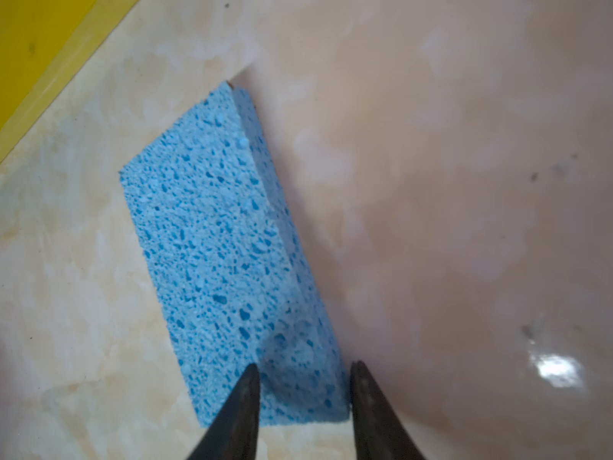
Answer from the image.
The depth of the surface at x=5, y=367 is 25 cm.
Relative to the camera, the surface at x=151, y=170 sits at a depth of 11 cm.
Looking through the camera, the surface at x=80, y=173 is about 16 cm away.
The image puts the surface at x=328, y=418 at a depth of 9 cm.
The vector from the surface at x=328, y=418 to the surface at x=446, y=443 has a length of 4 cm.
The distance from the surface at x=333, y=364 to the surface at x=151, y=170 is 11 cm.
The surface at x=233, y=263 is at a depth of 10 cm.
